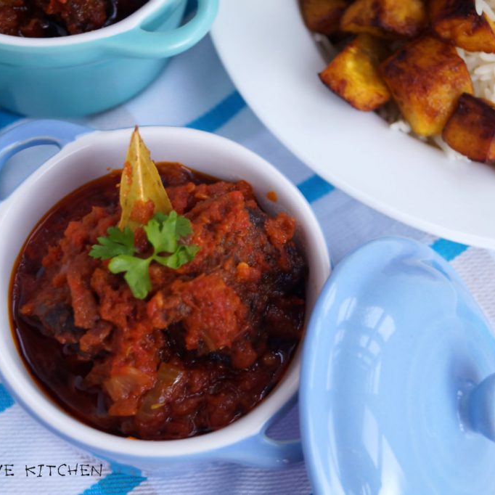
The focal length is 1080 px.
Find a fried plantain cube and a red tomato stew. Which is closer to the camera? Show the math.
Fried plantain cube: pixel (426, 83), depth ~ 36.7 cm
Red tomato stew: pixel (176, 321), depth ~ 30.8 cm
Comparison: 30.8 < 36.7
Closer to the camera: red tomato stew
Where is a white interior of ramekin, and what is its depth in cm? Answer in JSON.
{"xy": [83, 172], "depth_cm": 34.2}
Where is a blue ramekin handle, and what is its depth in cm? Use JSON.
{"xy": [5, 153], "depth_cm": 32.9}
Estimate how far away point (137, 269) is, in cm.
30.3
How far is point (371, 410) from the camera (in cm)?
30.4
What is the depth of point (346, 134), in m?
0.371
